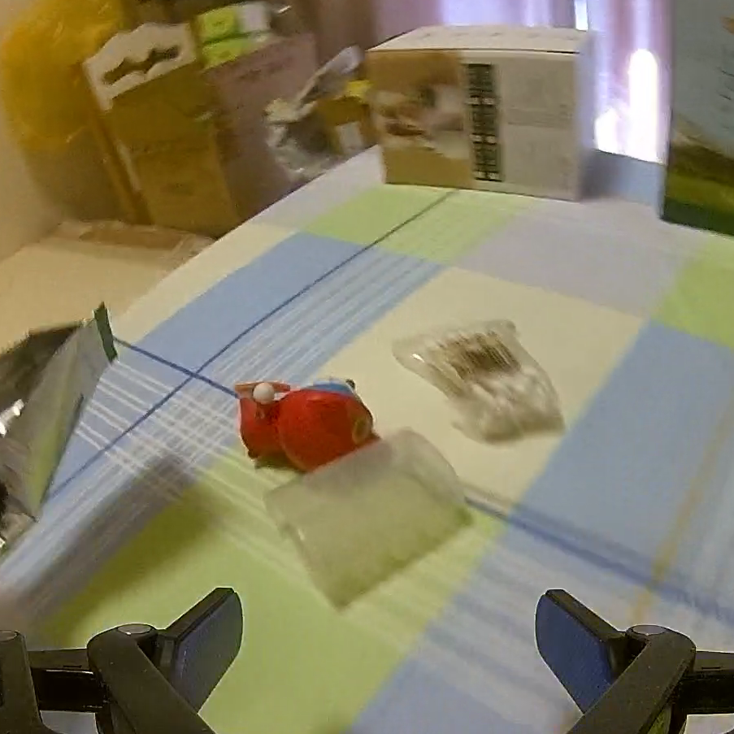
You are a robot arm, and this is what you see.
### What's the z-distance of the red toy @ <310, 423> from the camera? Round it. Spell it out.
Twenty-seven centimetres.

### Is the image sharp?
No, it looks soft and somewhat blurry.

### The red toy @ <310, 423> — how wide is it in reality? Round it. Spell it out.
Four centimetres.

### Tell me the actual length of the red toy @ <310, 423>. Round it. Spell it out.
Seven centimetres.

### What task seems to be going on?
A gripper seems to be approaching small items on a cloth-covered table, perhaps to pick one up.

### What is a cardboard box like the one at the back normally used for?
It is normally used for packaging, storing or carrying goods.

